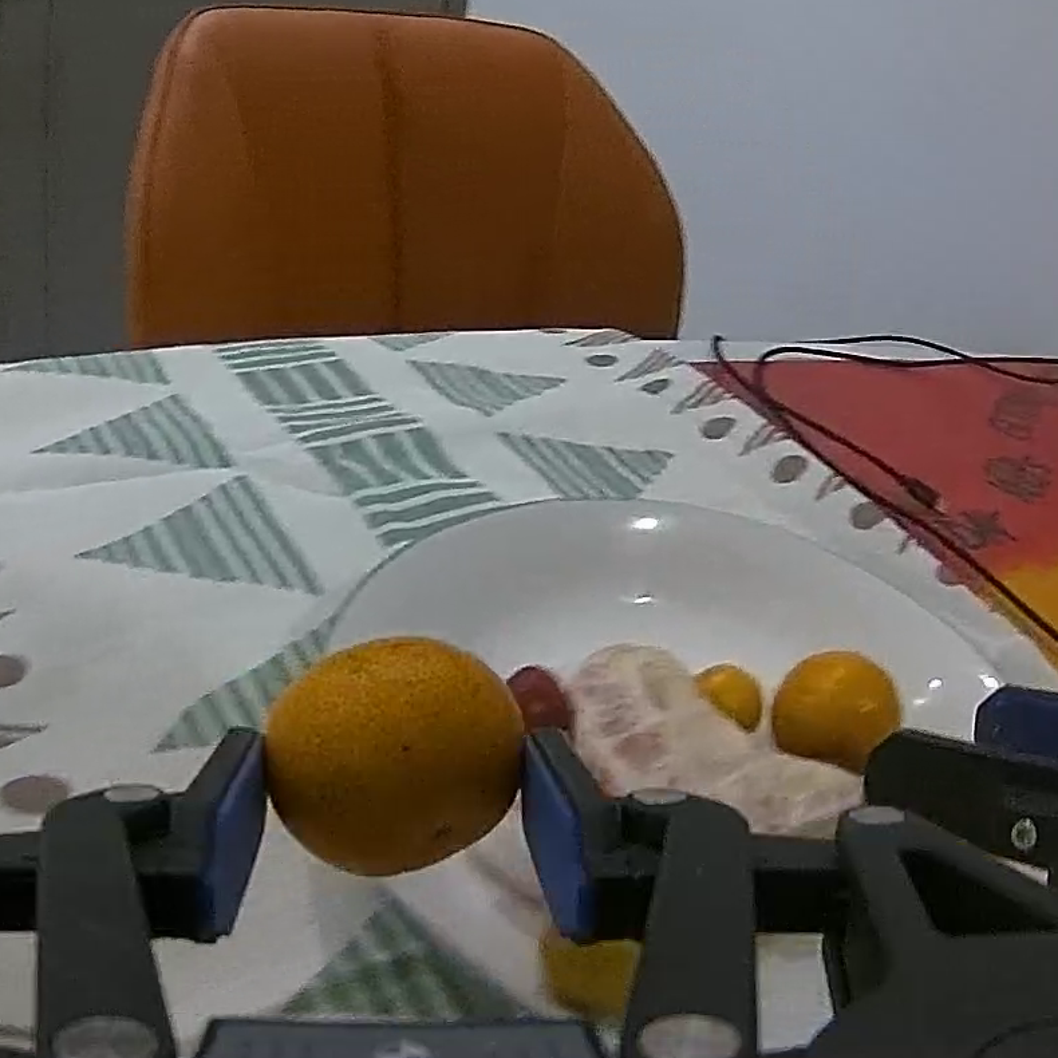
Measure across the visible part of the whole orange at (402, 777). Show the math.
Real span ≈ 3.5 cm
Edges: (358, 644), (431, 863)
Apparent span = √((431 − 358)² + (863 − 644)²) = 231 px
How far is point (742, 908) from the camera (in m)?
0.077
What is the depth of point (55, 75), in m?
1.405
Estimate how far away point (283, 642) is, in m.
0.292
